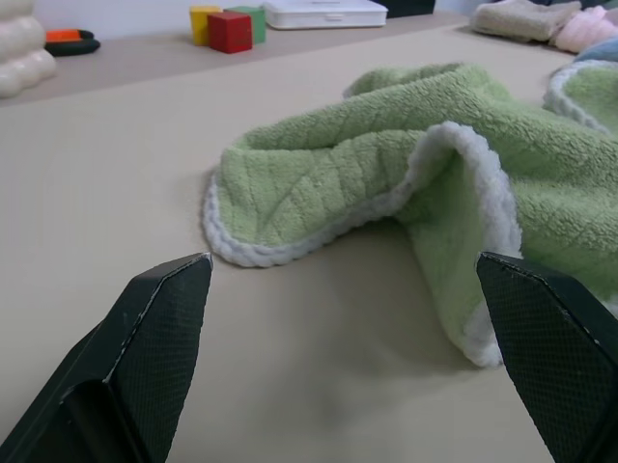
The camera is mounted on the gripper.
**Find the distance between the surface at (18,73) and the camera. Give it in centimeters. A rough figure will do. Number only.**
34

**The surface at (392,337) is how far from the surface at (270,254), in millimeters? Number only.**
63

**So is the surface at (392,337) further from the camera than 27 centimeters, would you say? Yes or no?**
no

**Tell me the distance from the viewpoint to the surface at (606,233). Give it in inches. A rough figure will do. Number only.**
5

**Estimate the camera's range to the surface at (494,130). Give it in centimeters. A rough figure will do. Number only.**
15

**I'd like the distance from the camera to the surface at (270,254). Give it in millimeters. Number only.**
169

